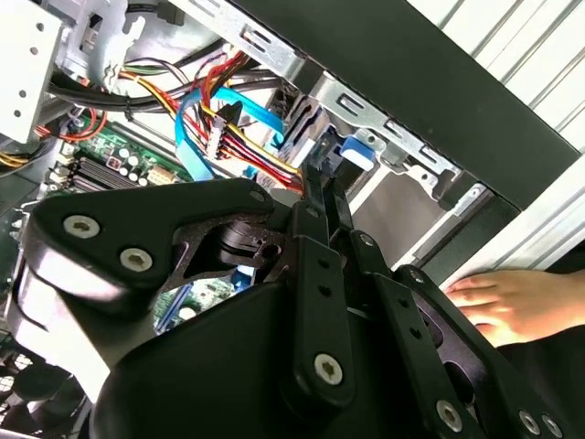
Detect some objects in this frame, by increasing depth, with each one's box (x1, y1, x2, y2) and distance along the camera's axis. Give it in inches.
blue flat cable: [175, 87, 283, 181], 5.7 in
blue plastic latch: [340, 136, 376, 171], 6.8 in
black cable: [48, 75, 282, 112], 8.7 in
black cable: [232, 66, 279, 80], 9.3 in
green motherboard: [42, 124, 235, 327], 12.4 in

